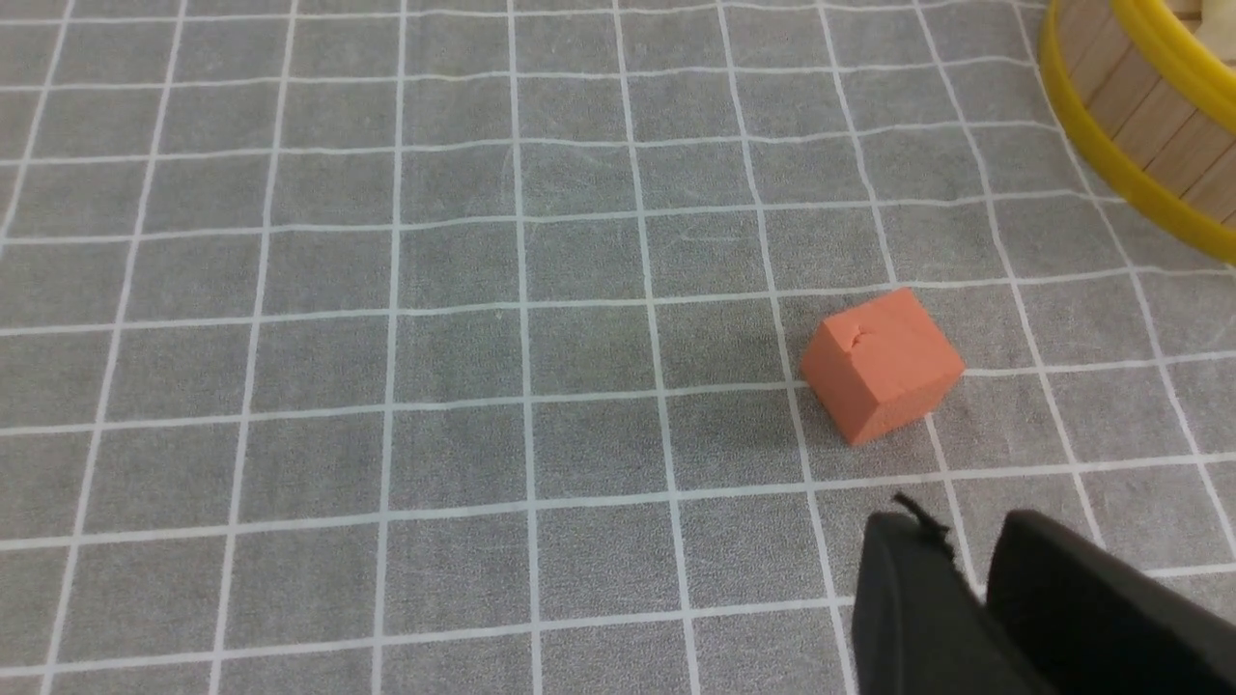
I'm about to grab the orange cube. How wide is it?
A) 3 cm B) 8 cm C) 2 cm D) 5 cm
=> D
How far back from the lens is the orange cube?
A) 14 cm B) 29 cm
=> B
